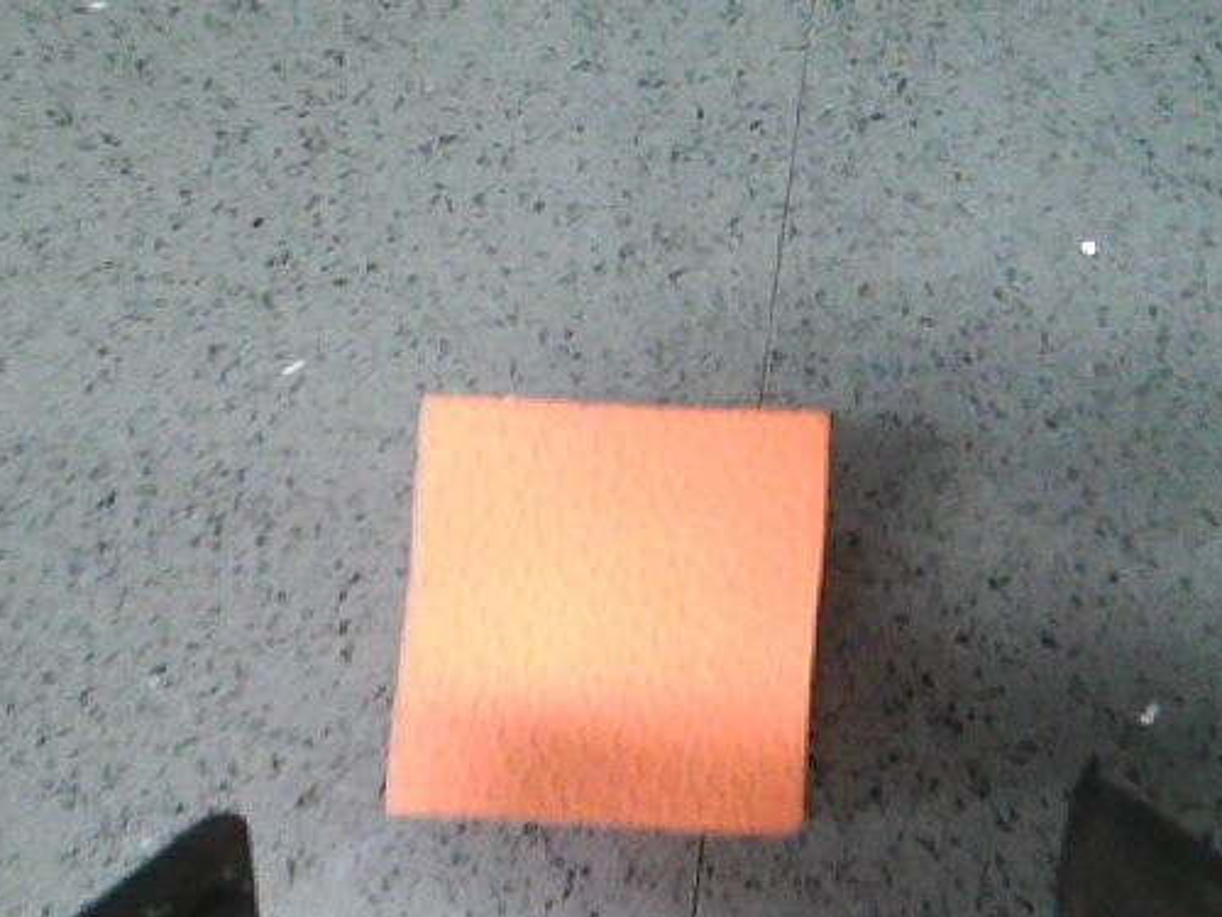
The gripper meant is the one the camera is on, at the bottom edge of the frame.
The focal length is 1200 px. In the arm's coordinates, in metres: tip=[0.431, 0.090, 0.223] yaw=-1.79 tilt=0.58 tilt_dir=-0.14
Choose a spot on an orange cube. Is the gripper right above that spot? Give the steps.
Orange cube: at (621, 556)
Where the gripper would land: (694, 858)
Gap right in the picture ≈ -0.008 m
Gap up in the picture ≈ 0.043 m
Picture right, in the arm's axes = (cos(yaw), sin(yaw)) = (cos(-1.79), sin(-1.79)) = (-0.217, -0.976)
Picture up, in the arm's axes = (-sin(yaw), cos(yaw)) = (0.976, -0.217)
Move = gap right · picture right + gap up · picture up = -0.008 · (-0.217, -0.976) + 0.043 · (0.976, -0.217) = (0.044, -0.002) m
Target = tip + move = (0.431, 0.090) + (0.044, -0.002) = (0.475, 0.088) m
Distance to move = √(0.044² + (-0.002)²) = 0.044 m
Lined up (within 0.02 m)? 0.044 ≥ 0.02, so no
